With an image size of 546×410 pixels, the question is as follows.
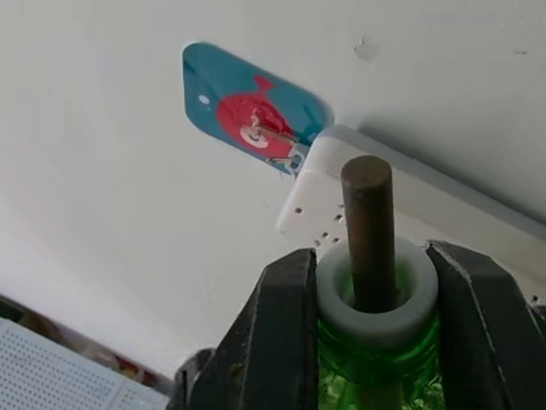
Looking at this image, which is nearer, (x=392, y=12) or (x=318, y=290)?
(x=318, y=290)

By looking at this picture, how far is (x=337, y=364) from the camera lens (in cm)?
8.6

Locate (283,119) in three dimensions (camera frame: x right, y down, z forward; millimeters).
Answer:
(5, -42, 269)

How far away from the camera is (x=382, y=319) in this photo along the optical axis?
0.264 feet

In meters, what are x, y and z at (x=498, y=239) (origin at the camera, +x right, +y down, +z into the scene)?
(0.100, 0.016, 0.229)

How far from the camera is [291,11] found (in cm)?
22.0

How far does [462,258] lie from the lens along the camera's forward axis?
0.281 feet

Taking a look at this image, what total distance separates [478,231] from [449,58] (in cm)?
7.9

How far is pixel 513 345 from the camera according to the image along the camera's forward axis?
64 mm

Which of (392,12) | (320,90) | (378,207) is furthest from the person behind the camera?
(320,90)

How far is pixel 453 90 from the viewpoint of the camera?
0.209 metres

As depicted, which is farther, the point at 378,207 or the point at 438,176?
the point at 438,176

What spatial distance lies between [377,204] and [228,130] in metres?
0.222

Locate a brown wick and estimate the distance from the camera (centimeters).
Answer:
(365, 216), 7.8 centimeters

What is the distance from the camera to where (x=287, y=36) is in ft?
0.762

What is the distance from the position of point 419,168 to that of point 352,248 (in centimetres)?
15.3

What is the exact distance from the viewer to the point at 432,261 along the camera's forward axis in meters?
0.090

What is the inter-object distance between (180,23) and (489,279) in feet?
0.699
